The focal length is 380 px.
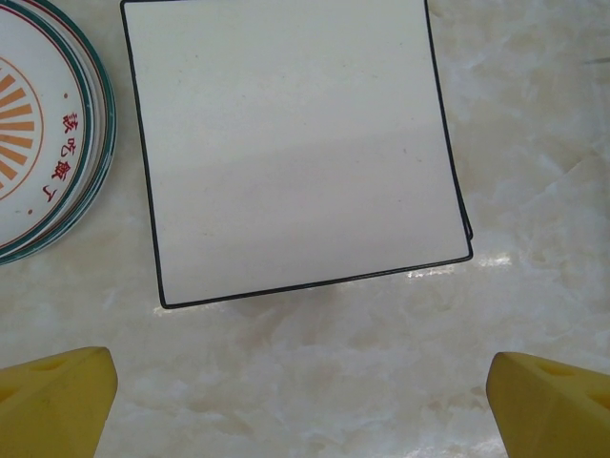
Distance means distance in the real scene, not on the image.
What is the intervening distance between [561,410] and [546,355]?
27.7 centimetres

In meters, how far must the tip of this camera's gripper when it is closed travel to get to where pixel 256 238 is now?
0.160

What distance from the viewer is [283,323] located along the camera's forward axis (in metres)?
0.285

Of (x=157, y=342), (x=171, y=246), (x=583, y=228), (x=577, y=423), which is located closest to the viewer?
(x=577, y=423)

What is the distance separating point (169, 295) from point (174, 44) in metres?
0.169

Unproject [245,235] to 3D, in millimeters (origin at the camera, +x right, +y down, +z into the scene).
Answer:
(-35, 2, 248)

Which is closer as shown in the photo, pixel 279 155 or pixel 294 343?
pixel 279 155

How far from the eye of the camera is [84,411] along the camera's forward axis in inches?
3.26

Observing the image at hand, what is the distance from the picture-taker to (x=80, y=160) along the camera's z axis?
0.807ft

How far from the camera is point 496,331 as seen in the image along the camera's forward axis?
11.56 inches

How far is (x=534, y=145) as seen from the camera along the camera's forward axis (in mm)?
301

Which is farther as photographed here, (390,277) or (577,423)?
(390,277)

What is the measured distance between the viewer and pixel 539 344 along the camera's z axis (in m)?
0.295

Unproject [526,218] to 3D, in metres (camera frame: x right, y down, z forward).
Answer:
(0.183, -0.011, 0.298)

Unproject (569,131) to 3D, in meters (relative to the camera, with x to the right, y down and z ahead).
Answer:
(0.221, -0.082, 0.303)

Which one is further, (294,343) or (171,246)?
(294,343)

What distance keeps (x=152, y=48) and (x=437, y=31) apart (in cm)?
22.0

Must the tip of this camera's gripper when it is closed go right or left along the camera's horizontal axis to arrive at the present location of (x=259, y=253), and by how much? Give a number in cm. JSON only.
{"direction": "left", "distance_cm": 2.6}

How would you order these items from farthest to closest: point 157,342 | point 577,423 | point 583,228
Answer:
point 583,228 → point 157,342 → point 577,423

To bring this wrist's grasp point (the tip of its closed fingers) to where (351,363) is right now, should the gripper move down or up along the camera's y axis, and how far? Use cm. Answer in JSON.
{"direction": "down", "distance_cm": 6.6}

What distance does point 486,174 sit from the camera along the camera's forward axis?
0.978 feet

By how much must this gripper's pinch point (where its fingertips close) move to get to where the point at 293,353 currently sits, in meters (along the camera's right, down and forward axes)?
(-0.005, 0.058, 0.191)

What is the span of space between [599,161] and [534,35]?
116mm

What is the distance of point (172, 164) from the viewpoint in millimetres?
250

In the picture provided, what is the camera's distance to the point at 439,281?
29.3 cm

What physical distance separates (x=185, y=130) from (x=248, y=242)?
0.086 meters

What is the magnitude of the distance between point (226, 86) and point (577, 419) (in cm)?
24.8
